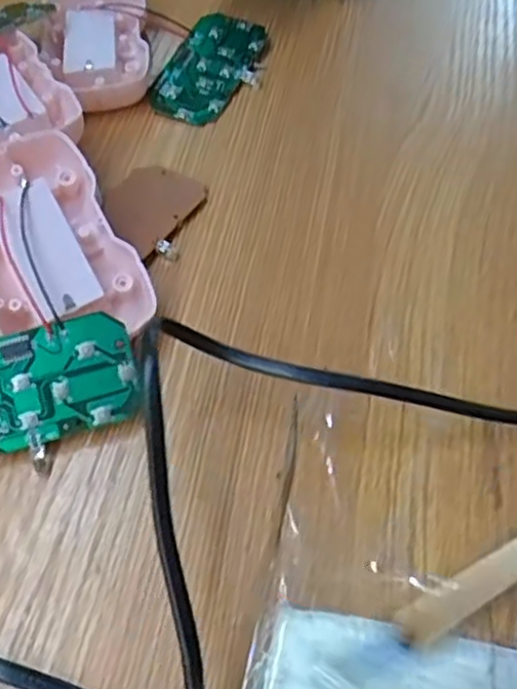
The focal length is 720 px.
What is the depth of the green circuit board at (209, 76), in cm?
35.5
